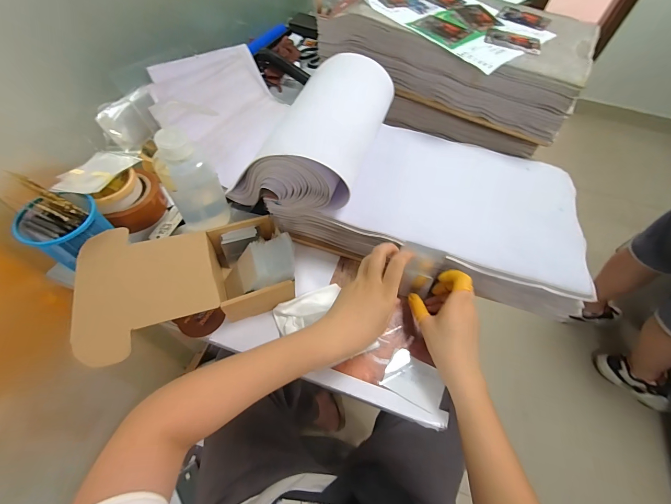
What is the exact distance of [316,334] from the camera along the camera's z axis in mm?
355

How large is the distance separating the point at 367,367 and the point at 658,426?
1.28 m

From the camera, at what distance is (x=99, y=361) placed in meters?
0.33

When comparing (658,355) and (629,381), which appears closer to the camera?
(658,355)

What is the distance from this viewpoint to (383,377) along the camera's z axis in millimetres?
399

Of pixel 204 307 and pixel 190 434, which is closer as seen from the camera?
pixel 190 434

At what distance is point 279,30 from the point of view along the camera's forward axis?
813 mm

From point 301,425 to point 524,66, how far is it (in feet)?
3.13

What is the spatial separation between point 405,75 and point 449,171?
194 millimetres

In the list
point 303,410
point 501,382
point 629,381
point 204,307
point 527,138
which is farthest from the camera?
point 501,382

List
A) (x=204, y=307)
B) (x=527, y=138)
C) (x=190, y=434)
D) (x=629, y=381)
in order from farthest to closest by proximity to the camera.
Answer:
1. (x=629, y=381)
2. (x=527, y=138)
3. (x=204, y=307)
4. (x=190, y=434)

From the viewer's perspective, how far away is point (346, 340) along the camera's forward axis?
14.05 inches

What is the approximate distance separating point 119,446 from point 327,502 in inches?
10.09

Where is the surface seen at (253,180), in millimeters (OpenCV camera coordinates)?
(-124, -109, 461)

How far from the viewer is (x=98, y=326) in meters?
0.35

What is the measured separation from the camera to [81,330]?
34.2 cm

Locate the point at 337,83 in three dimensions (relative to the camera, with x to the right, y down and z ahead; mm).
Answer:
(4, -276, 500)

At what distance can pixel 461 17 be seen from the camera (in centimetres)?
54.2

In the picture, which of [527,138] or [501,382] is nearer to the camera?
[527,138]

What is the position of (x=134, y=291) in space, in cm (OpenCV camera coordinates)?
(-25.3, 5.0, 38.3)

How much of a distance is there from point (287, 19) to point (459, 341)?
1.03m

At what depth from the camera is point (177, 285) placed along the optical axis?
0.40 metres

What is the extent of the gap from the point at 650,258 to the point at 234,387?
3.905 feet
